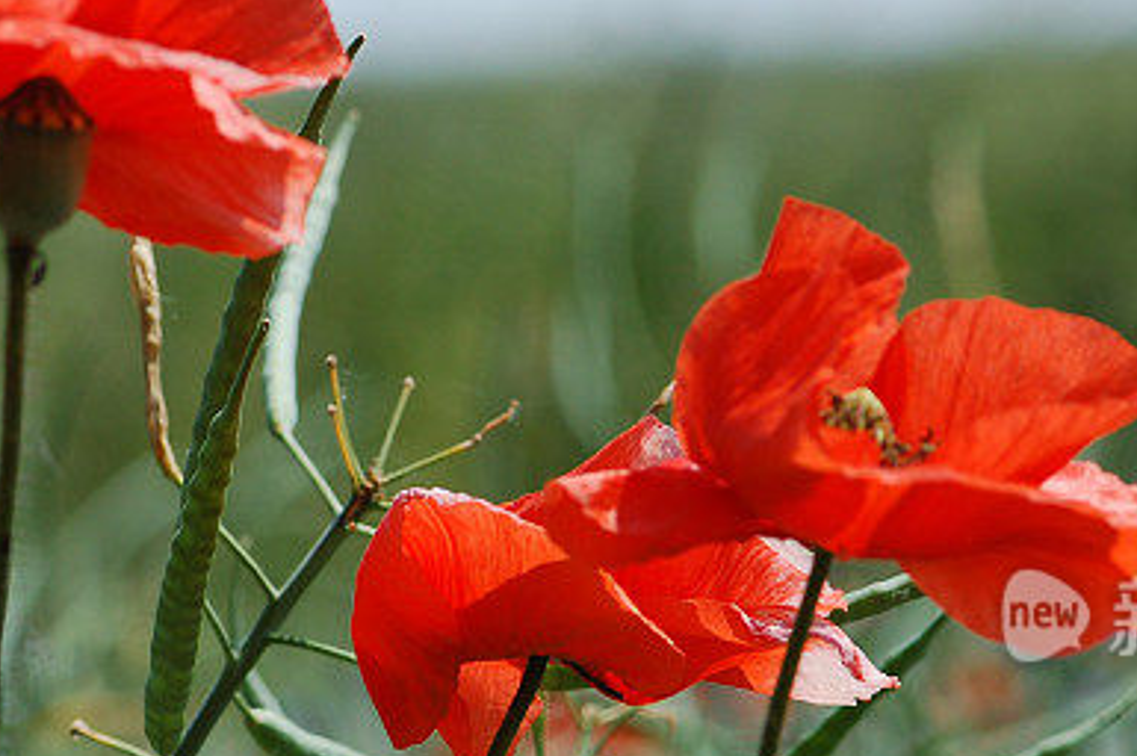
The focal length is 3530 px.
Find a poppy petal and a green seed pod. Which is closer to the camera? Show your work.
Poppy petal: pixel (485, 612), depth ≈ 42.2 cm
Green seed pod: pixel (33, 160), depth ≈ 35.2 cm
Compare the depths: 35.2 < 42.2
Answer: green seed pod
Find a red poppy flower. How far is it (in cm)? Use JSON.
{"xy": [893, 438], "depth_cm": 41.3}
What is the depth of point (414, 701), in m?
0.437
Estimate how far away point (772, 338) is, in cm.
40.0
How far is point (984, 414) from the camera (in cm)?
40.6
